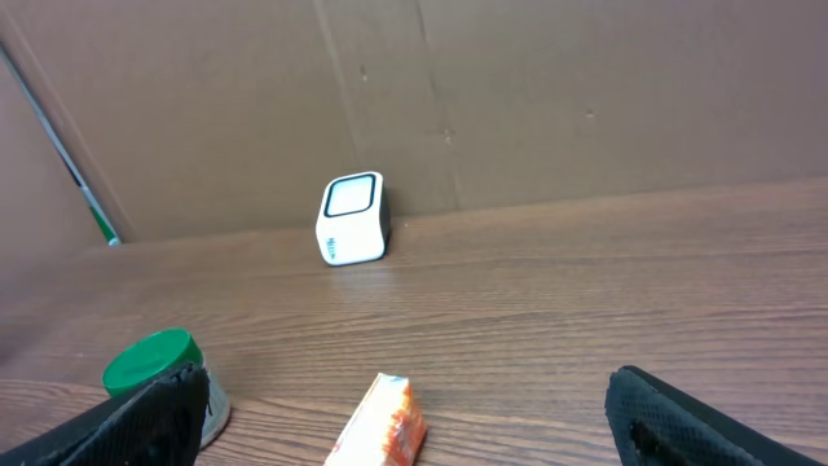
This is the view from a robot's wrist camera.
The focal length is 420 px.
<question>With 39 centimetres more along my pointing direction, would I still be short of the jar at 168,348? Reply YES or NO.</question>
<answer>NO</answer>
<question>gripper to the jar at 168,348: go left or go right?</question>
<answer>left</answer>
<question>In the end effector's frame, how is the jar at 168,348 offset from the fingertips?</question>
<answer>19.3 centimetres to the left, then 15.1 centimetres down, then 18.9 centimetres forward</answer>
